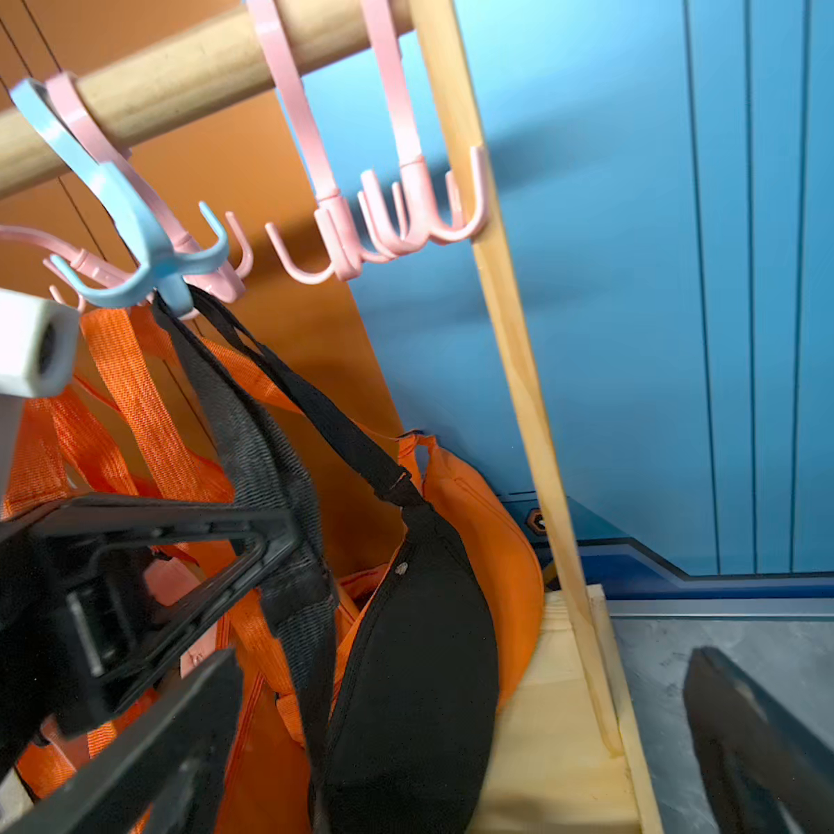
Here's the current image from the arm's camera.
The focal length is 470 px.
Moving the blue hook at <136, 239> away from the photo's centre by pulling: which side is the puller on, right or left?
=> Left
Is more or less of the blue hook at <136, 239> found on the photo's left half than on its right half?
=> More
